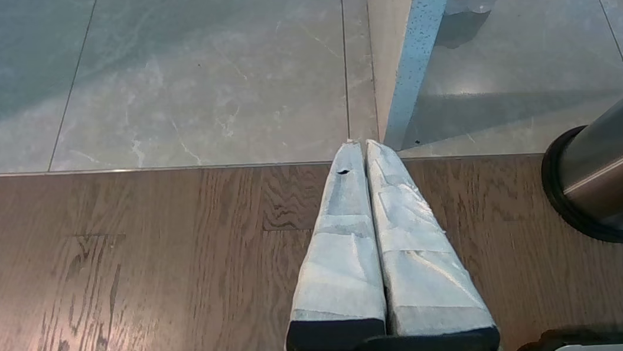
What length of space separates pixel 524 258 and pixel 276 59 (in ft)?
2.15

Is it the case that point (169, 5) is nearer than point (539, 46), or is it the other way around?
point (539, 46)

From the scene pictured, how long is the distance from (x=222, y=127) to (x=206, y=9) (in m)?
0.34

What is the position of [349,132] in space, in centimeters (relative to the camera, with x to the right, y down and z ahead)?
(7.9, -9.0, 79.5)

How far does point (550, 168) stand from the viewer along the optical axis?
70.6 centimetres

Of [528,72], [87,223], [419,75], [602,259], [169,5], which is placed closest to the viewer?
[419,75]

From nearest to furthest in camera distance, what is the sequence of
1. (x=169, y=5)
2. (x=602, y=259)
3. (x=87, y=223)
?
(x=602, y=259) → (x=87, y=223) → (x=169, y=5)

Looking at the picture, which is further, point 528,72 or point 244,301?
point 528,72

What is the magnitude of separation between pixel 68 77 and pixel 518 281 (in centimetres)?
103.4

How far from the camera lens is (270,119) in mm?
819

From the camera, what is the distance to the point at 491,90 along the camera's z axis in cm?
80.8

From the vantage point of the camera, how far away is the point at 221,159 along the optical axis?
2.582ft

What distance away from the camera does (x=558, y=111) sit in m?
0.78

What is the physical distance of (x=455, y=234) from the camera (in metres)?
0.70

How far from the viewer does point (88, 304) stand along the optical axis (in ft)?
2.28

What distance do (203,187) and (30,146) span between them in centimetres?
39.2

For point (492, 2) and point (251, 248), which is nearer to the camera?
point (251, 248)

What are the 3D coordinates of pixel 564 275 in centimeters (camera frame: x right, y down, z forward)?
(44.8, 17.7, 65.9)

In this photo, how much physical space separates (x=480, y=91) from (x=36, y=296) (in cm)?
94.9

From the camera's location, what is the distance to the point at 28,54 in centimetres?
92.7

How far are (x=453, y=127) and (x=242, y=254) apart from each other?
491 millimetres

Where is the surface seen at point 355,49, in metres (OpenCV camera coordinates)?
(0.099, -0.289, 0.875)

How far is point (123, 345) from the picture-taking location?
66.3 cm
